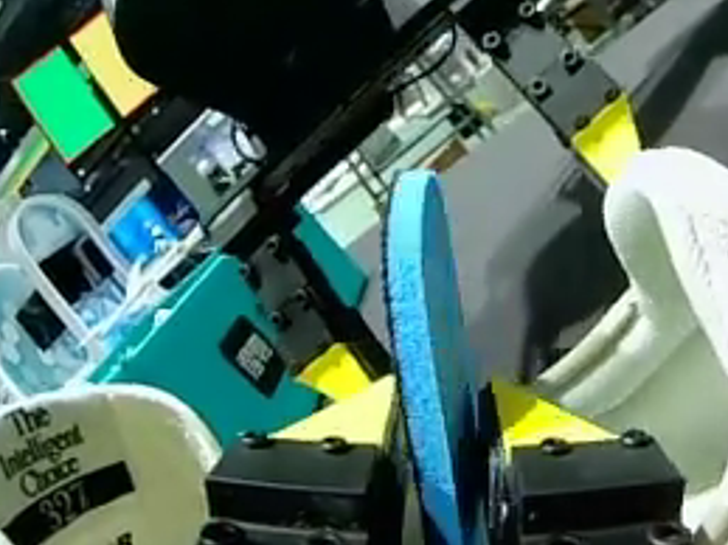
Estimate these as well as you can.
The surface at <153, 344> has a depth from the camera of 39 centimeters.
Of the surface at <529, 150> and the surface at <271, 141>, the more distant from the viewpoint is the surface at <529, 150>.
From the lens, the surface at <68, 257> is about 544 centimeters away.
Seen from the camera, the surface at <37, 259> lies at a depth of 506 centimeters.
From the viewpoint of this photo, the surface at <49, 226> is 534 centimeters away.
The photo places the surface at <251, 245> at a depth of 20 centimeters.
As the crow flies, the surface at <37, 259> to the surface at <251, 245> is 574 centimeters.
